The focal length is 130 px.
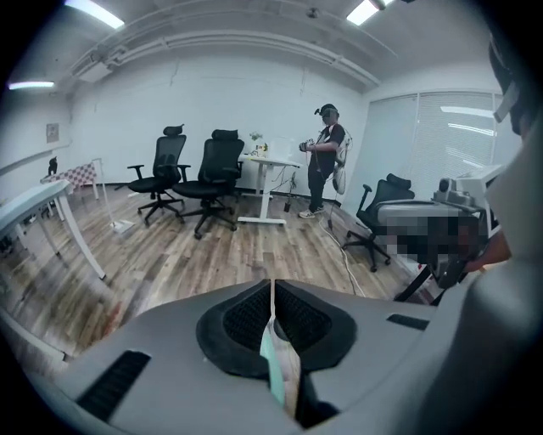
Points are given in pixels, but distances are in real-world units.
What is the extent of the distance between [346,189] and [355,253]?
178.4 centimetres

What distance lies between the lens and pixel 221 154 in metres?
1.378

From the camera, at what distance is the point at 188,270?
0.811m

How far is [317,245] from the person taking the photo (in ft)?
4.381

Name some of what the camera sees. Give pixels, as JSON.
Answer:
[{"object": "green handle", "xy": [273, 364]}]

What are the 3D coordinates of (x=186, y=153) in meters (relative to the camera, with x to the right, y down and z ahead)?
(-1.599, -1.191, 1.992)

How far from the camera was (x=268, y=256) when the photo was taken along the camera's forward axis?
43.18 inches

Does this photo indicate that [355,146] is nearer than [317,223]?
No

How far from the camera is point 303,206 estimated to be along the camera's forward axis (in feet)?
7.603

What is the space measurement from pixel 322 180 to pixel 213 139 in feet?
5.031

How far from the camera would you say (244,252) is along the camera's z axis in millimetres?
1086

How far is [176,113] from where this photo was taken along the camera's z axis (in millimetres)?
1607

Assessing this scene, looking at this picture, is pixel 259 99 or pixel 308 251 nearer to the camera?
pixel 308 251

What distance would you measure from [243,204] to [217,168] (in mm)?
718

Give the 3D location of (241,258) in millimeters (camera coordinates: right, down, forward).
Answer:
(-252, 348, 1020)

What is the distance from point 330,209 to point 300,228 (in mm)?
1201

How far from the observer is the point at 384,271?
3.497ft

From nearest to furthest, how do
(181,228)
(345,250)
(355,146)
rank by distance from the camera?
1. (181,228)
2. (345,250)
3. (355,146)
